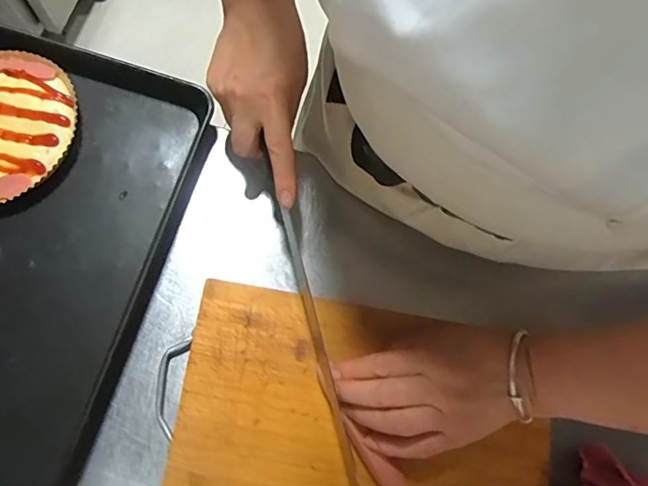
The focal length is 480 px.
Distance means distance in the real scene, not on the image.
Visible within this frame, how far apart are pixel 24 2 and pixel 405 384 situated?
1377 mm

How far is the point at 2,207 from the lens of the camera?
0.400 meters

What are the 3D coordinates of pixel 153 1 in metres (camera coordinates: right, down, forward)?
(-0.579, -0.820, 1.558)

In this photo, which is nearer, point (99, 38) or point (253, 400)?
point (253, 400)

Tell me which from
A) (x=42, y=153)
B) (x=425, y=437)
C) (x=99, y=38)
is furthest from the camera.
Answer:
(x=99, y=38)

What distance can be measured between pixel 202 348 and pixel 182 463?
0.288ft

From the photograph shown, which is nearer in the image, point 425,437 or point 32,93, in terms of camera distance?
point 425,437

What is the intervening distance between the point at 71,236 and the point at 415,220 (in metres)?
0.299

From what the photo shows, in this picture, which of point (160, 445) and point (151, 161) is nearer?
point (160, 445)

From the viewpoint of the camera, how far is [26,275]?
387 millimetres

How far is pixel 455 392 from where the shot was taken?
36.4 centimetres

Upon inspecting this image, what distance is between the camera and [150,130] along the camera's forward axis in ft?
1.451

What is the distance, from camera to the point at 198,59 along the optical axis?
1.680m

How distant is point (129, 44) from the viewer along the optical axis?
152.2cm

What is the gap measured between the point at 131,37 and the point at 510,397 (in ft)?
5.248

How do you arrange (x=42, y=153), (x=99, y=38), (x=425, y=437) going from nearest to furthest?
(x=425, y=437), (x=42, y=153), (x=99, y=38)

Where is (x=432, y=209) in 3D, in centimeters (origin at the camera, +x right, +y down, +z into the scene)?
(8.4, -2.7, 39.4)

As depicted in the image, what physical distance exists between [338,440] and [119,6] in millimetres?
1564

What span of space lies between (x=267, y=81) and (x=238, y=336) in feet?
0.675

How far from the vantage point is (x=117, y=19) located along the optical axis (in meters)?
1.470

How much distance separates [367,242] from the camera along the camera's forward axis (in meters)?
0.452

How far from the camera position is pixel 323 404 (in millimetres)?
398

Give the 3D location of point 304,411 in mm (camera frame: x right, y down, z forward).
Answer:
(-17, 136, 395)
